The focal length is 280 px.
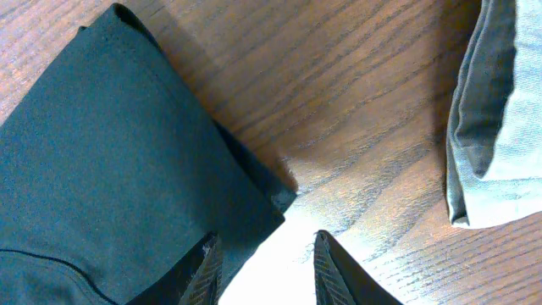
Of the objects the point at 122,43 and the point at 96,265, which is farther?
the point at 96,265

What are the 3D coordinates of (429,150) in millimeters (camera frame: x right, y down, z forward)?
(73, 0, 123)

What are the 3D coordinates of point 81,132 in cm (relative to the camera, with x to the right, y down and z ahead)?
(-9.4, -0.9, 13.7)

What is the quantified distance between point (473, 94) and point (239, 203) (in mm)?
108

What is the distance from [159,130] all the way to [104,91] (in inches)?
1.28

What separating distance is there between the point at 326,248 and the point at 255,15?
0.331 ft

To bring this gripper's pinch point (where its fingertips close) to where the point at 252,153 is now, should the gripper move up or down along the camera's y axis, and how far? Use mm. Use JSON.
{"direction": "up", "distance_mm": 34}

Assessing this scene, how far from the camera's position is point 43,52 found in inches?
5.34

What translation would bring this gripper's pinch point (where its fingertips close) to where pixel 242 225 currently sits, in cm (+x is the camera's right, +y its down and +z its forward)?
(-1.3, 0.2, 4.2)

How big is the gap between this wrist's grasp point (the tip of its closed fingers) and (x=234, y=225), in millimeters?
46

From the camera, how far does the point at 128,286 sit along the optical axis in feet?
0.502

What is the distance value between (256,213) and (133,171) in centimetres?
6.5

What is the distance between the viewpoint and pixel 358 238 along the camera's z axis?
0.133 metres

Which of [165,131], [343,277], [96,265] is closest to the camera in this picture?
[343,277]

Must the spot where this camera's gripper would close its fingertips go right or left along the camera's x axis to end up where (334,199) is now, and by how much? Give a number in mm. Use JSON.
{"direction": "right", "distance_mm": 31}

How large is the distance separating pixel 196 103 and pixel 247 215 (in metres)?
0.059

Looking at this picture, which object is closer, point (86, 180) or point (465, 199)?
point (465, 199)

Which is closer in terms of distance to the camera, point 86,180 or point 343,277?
point 343,277

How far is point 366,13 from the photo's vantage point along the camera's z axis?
11.7 centimetres

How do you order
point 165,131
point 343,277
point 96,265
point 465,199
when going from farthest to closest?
point 96,265 → point 165,131 → point 465,199 → point 343,277

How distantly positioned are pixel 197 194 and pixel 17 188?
0.332ft

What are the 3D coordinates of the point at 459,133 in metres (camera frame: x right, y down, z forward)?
(0.076, -0.007, 0.108)

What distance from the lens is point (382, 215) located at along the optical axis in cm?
13.0

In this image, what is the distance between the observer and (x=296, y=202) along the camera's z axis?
13.3cm

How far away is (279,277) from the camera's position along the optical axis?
140 mm

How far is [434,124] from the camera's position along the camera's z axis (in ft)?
0.398

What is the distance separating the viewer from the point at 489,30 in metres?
0.097
